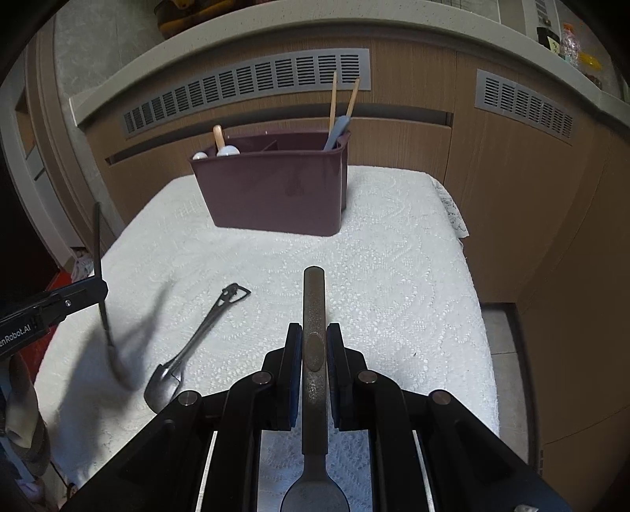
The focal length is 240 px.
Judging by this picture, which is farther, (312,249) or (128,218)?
(128,218)

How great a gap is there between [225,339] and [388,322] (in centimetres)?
14.2

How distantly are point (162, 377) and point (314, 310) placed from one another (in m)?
0.151

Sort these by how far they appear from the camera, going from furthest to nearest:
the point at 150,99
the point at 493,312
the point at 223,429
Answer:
the point at 493,312
the point at 150,99
the point at 223,429

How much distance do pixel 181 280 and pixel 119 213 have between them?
65.3cm

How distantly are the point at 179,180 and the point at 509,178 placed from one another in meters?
0.721

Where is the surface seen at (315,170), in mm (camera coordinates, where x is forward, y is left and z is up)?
(221, -2, 93)

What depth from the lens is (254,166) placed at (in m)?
0.231

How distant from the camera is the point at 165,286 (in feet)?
0.807

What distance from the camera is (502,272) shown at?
0.540 m

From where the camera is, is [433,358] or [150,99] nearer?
[433,358]

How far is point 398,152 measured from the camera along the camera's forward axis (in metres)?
0.392

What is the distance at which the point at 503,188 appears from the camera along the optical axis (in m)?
0.378

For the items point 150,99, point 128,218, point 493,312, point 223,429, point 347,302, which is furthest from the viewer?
point 493,312

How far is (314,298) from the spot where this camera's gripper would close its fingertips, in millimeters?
20

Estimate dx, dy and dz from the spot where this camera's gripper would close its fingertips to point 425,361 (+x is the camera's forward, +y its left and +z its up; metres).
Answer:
(0.038, -0.088, -0.038)

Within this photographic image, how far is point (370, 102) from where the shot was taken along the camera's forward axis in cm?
33.5

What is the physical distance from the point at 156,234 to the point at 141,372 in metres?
0.232

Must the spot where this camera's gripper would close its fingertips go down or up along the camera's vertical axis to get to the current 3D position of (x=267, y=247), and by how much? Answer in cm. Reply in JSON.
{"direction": "up", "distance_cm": 6.0}

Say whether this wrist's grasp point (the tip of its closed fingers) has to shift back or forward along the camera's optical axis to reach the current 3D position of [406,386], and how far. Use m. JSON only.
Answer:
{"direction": "forward", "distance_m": 0.027}

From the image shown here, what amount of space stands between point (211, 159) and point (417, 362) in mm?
284

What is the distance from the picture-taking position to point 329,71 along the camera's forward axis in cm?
30.5

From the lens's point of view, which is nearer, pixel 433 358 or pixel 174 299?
pixel 433 358

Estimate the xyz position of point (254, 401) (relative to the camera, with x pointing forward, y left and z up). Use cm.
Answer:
(6.4, 1.8, -4.1)

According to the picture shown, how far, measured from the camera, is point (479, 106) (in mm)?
283

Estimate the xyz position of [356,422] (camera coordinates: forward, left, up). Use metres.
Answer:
(0.065, -0.014, -0.049)

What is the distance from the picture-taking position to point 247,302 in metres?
0.224
